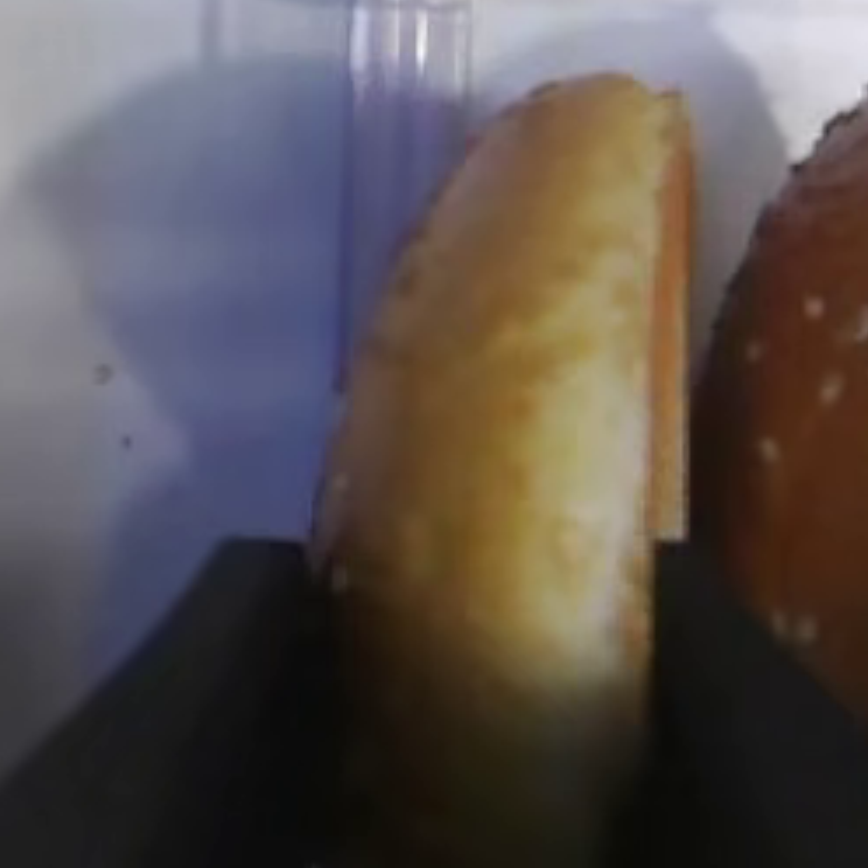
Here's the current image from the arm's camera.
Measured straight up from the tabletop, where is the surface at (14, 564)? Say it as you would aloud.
zero centimetres
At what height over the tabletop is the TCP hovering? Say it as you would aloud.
eight centimetres
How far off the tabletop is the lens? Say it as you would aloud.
nineteen centimetres
